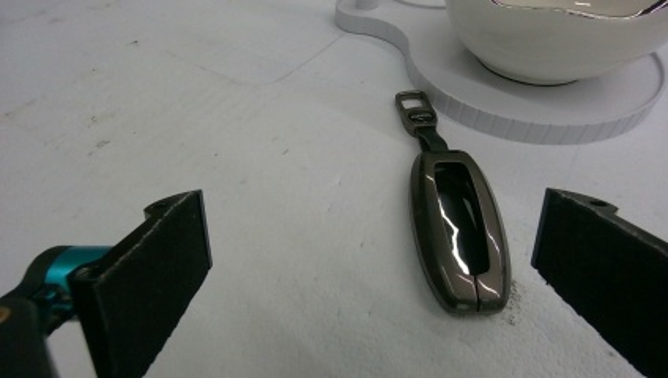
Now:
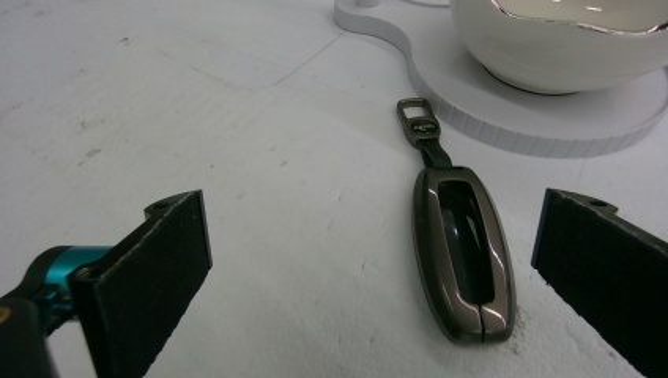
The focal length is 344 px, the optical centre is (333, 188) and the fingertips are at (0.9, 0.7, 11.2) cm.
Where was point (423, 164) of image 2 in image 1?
[420, 149]
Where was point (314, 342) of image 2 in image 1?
[313, 314]
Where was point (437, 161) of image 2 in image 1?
[433, 146]
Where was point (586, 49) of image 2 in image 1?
[575, 35]
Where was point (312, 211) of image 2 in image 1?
[313, 195]
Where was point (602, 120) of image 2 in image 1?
[596, 107]
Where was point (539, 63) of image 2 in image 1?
[531, 52]
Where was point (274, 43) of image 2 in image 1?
[277, 43]
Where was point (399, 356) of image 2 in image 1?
[397, 327]
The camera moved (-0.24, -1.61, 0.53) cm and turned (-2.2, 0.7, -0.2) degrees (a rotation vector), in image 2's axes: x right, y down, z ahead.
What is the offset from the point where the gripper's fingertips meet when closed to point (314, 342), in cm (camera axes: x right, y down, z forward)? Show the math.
Same point in image 1: (313, 314)
Lens distortion: small
Without the rotation = (313, 314) rotated by (2.2, -0.7, 0.2) degrees = (309, 299)
Disparity in y = 299 - 342 = -43 px
Pixels from centre = 299 - 188 = 111 px
Depth = (focal length × move down - pixels from centre × move ahead) / disparity = (344 × (-1.61) - 111 × 0.53) / (-43) = (-553.84 - 58.83) / (-43) = -612.67 / (-43) = 14.2 cm
Right of the camera = (x - centre x) × depth / focal length = (314 - 333) × 14.2 / 344 = -0.8 cm
Down from the camera = (y - centre y) × depth / focal length = (342 - 188) × 14.2 / 344 = 6.4 cm
From the fingertips = (right, down, depth) - fingertips = (-0.8, 6.4, 14.2) - (0.9, 0.7, 11.2) = (-1.7, 5.7, 3.0) cm
Between the fingers? no
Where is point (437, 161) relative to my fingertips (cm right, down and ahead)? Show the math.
Same point in image 1: (433, 146)
Lens distortion: small
Without the rotation = (433, 146) rotated by (2.2, -0.7, 0.2) degrees = (429, 133)
Disparity in y = 133 - 161 = -28 px
Pixels from centre = 133 - 188 = -55 px
Depth = (focal length × move down - pixels from centre × move ahead) / disparity = (344 × (-1.61) - (-55) × 0.53) / (-28) = (-553.84 - (-29.15)) / (-28) = -524.69 / (-28) = 18.7 cm
Right of the camera = (x - centre x) × depth / focal length = (437 - 333) × 18.7 / 344 = 5.7 cm
Down from the camera = (y - centre y) × depth / focal length = (161 - 188) × 18.7 / 344 = -1.5 cm
From the fingertips = (right, down, depth) - fingertips = (5.7, -1.5, 18.7) - (0.9, 0.7, 11.2) = (4.8, -2.2, 7.5) cm
Between the fingers? no
